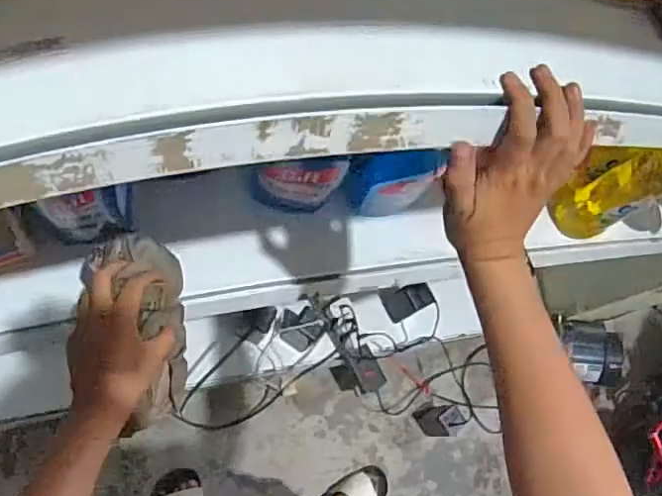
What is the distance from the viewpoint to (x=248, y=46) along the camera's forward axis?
0.308 m

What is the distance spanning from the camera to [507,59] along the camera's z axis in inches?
13.90

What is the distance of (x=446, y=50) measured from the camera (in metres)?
0.346

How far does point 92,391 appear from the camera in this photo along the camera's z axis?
0.415 m

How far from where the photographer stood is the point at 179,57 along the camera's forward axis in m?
0.294

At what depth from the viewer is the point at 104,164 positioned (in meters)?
0.283

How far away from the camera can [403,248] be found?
2.310ft

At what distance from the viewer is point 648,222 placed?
843 millimetres

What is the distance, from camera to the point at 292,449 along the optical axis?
4.032ft
